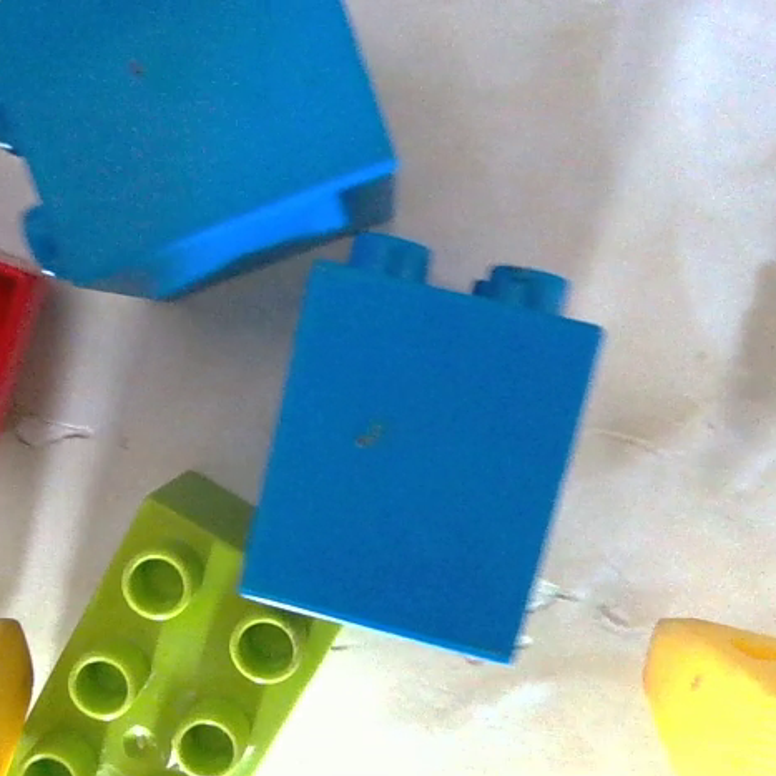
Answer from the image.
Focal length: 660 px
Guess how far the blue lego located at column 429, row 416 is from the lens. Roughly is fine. Maybe 3 inches.
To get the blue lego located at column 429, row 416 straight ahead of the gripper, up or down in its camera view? Up in the wrist-cam view.
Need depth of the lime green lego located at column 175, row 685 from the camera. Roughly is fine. I'd say 3 inches.
